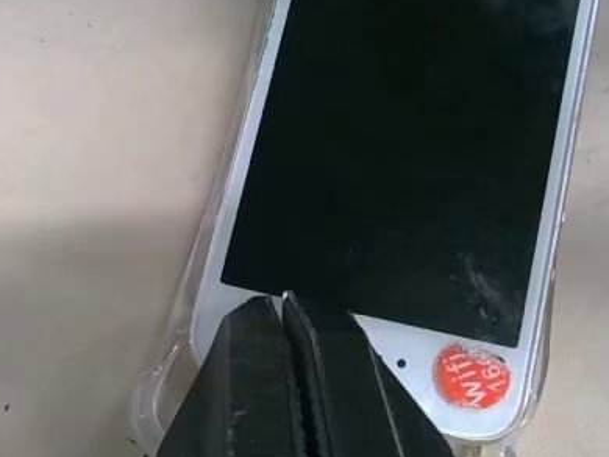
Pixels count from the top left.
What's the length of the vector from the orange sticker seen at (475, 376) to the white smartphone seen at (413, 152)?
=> about 3.8 cm
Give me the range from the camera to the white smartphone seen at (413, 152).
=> about 10.3 cm
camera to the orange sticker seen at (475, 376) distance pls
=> about 9.5 cm
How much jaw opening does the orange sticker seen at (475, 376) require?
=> about 1.1 cm
